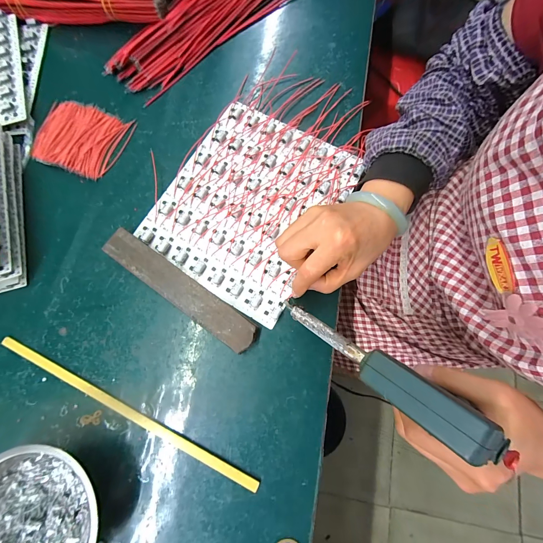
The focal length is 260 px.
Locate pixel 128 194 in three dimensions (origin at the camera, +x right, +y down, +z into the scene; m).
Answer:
(-0.185, -0.100, 0.341)

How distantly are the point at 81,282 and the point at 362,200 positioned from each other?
33.0 centimetres

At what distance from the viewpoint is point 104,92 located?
38.8 cm

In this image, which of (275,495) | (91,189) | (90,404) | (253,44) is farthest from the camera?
(253,44)

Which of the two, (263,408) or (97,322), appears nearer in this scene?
(263,408)

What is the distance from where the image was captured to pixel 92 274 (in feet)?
1.023

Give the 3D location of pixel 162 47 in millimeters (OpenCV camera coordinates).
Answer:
(-158, -325, 381)

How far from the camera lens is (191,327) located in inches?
11.48

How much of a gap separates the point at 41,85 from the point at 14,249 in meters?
0.270

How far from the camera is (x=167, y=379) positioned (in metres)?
0.279

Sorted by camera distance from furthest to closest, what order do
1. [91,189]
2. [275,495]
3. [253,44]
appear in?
[253,44] → [91,189] → [275,495]

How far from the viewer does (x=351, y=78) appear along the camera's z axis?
14.23 inches

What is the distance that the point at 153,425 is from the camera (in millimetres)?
269

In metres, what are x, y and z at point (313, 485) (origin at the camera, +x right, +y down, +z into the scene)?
(0.041, 0.205, 0.253)

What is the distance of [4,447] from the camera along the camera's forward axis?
0.274m

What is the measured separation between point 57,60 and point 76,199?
0.872 ft

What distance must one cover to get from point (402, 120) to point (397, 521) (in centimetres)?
113.5

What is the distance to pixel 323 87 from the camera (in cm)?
36.4

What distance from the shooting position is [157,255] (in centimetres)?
29.8

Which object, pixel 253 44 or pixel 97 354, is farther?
pixel 253 44

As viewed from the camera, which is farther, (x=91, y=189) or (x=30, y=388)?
(x=91, y=189)

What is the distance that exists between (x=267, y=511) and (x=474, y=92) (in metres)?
0.462

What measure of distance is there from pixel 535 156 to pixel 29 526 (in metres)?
0.499
